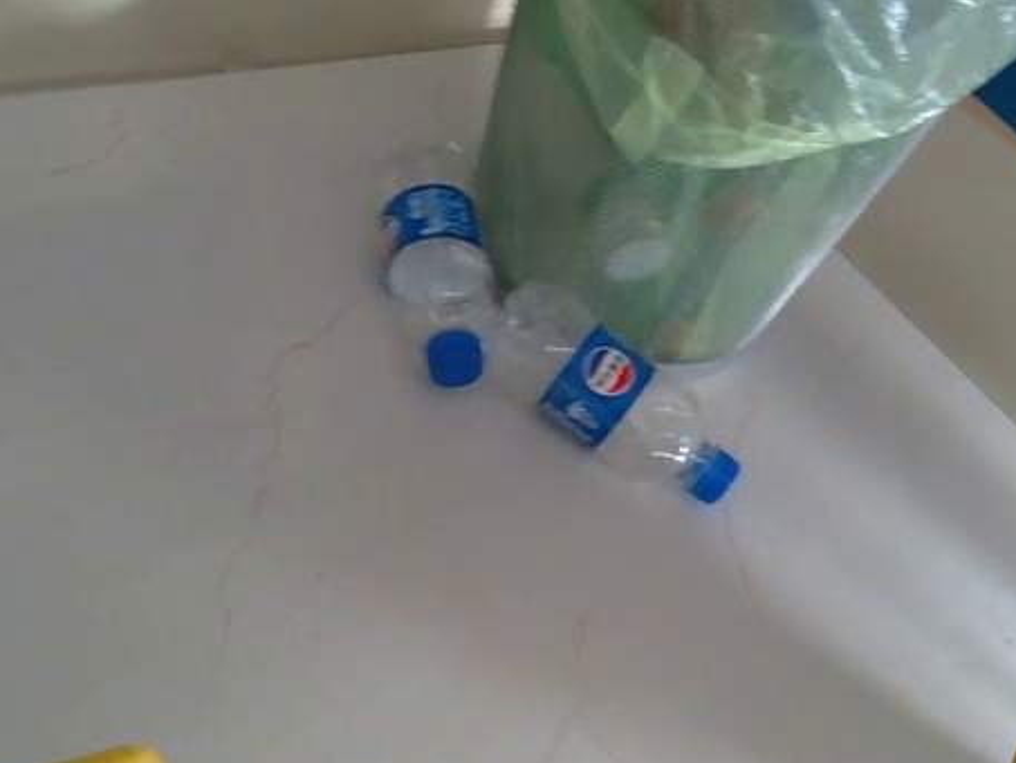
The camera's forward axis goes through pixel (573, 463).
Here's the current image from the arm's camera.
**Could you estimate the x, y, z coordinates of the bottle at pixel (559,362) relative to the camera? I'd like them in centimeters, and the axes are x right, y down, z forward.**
[-0.7, -5.3, 46.4]

